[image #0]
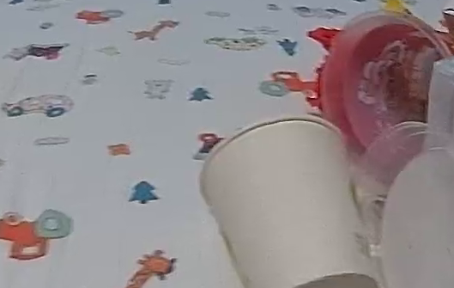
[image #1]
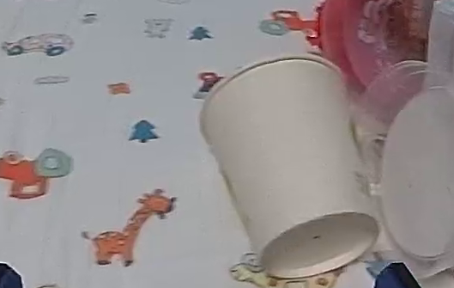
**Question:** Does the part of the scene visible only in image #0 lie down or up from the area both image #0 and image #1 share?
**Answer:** Up

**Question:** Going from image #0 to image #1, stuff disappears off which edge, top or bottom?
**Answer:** Top

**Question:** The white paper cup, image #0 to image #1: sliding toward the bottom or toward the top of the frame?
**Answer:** Toward the top

